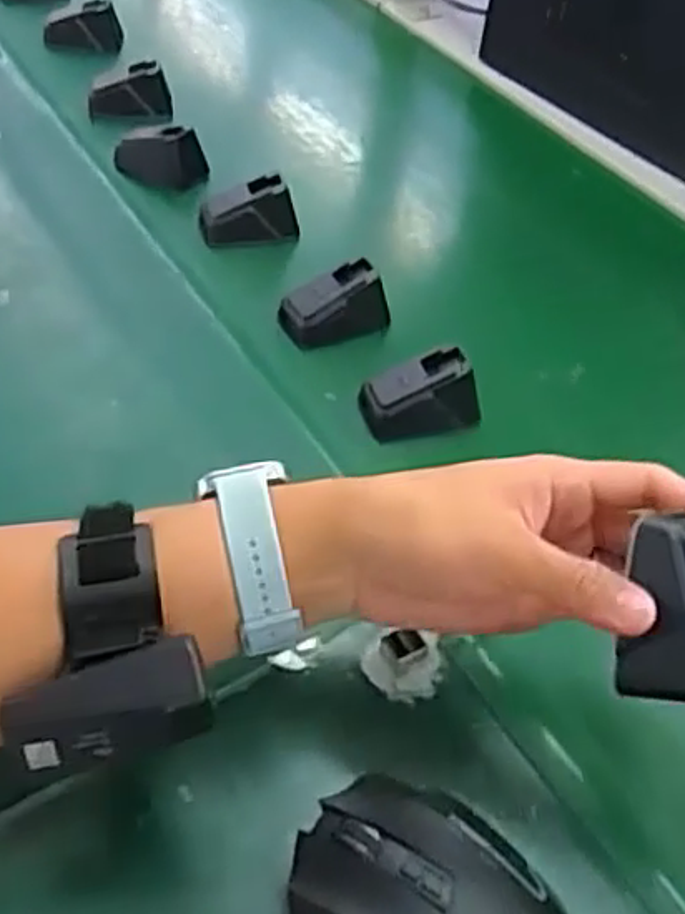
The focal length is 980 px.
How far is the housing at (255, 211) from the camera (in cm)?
70.5
